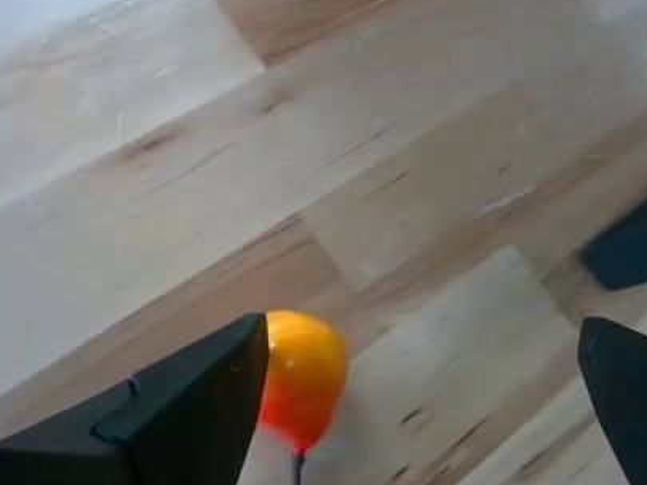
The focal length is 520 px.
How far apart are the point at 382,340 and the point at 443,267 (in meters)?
0.029

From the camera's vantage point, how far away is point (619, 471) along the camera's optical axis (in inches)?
5.50

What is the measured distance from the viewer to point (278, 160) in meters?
0.156

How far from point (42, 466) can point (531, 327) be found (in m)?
0.133

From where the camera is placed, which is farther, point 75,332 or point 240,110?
point 240,110

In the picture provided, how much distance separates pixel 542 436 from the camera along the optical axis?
0.141 metres

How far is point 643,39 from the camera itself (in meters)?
0.181

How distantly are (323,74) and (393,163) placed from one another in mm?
36

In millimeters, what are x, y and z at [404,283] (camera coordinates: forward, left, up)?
(149, -24, -12)

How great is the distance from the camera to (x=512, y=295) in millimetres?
151

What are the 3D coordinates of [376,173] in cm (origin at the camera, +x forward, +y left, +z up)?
(15.8, -1.6, 2.1)

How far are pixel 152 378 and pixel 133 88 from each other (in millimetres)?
108

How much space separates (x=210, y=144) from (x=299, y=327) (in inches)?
2.55

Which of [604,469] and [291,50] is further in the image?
[291,50]

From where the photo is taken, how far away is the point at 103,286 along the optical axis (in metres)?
0.142

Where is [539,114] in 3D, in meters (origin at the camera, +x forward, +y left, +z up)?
(0.169, -0.073, 0.043)

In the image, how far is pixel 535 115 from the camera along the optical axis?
16.9 cm

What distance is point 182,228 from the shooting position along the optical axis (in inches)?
5.84

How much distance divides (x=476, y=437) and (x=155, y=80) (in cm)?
13.9

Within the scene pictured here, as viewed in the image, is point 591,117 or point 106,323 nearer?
point 106,323

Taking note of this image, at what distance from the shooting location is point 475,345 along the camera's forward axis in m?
0.146
